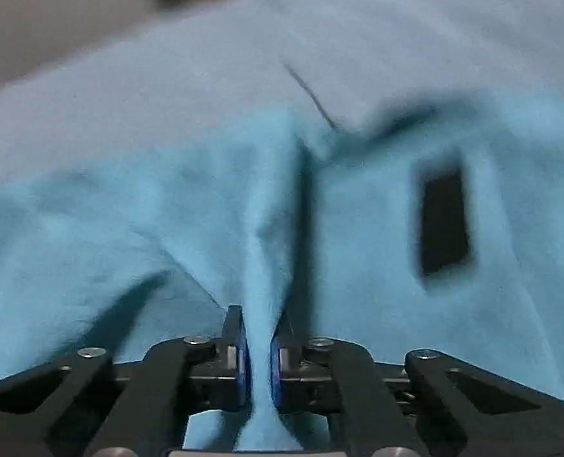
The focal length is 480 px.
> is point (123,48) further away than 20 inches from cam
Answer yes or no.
Yes.
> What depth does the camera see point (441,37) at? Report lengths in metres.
0.39 metres.
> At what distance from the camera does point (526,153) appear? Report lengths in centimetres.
21 centimetres.
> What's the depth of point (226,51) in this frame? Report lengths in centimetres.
55 centimetres.
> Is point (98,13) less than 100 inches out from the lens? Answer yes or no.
Yes.
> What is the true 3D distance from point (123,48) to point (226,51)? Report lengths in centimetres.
31 centimetres.
